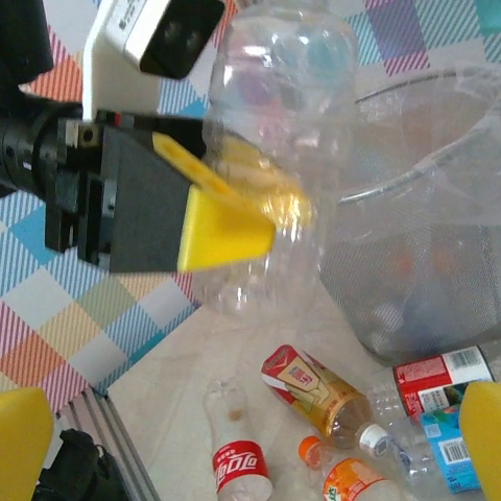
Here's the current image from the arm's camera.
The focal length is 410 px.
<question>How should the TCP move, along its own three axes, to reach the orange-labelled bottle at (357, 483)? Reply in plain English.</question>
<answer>In the gripper's own frame, the offset from the fingertips to the orange-labelled bottle at (357, 483) is 9.9 cm right, 28.5 cm down and 17.5 cm forward.</answer>
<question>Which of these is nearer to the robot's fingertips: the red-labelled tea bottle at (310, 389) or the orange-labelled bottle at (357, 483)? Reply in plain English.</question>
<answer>It's the orange-labelled bottle that's closer.</answer>
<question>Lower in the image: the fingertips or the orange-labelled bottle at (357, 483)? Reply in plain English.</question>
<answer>The orange-labelled bottle at (357, 483) is lower in the image.</answer>
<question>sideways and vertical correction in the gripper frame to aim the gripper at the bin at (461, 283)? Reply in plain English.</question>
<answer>To line the gripper up with the bin at (461, 283) in its own frame, it should move 21.0 cm right and 13.4 cm down.</answer>
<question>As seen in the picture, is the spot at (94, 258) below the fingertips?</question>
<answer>No.</answer>
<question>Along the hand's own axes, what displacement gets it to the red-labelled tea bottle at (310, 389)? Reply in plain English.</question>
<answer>Move the gripper 7.0 cm right, 28.0 cm down and 28.7 cm forward.</answer>
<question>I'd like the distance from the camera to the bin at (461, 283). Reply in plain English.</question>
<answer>Its depth is about 40.5 cm.</answer>
